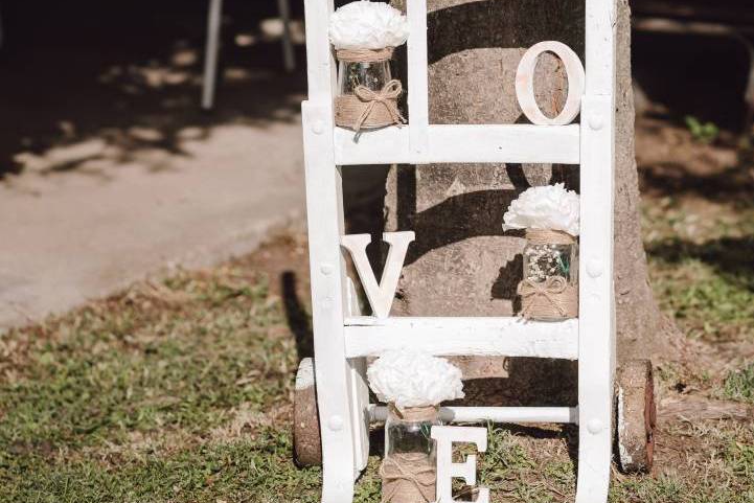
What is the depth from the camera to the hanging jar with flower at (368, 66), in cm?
250.0
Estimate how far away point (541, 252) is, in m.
2.564
